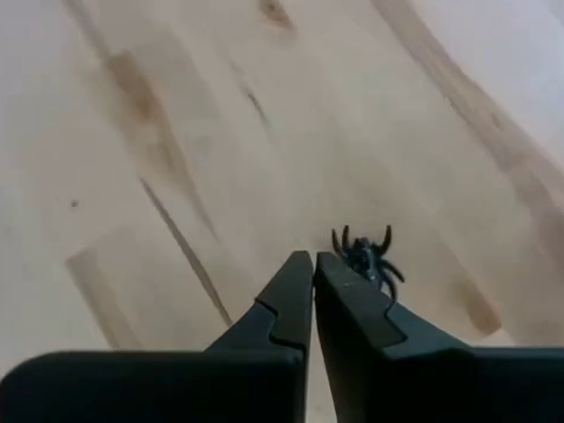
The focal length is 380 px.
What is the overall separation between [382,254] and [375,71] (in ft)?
0.241

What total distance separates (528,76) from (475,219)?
61 mm

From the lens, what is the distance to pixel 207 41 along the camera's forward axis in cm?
16.0

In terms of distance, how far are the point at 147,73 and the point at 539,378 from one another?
6.52 inches

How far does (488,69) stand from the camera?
0.151 meters

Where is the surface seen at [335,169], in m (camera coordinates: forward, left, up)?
(0.151, -0.021, 0.016)

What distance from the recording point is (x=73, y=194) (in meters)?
0.156

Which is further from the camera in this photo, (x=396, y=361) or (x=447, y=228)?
(x=447, y=228)

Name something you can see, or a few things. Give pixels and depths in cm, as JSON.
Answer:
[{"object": "black spider", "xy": [367, 257], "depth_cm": 14.5}]

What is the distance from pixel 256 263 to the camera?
0.488ft

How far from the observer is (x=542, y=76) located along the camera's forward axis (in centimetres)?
15.0

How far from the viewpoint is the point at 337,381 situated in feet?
0.269

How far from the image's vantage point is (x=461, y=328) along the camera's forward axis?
0.464 ft

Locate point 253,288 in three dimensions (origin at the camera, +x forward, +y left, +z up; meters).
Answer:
(0.148, 0.011, -0.030)

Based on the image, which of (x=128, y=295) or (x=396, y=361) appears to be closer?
(x=396, y=361)

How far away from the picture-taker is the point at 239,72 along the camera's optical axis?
0.517 feet

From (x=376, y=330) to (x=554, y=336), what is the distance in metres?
0.115
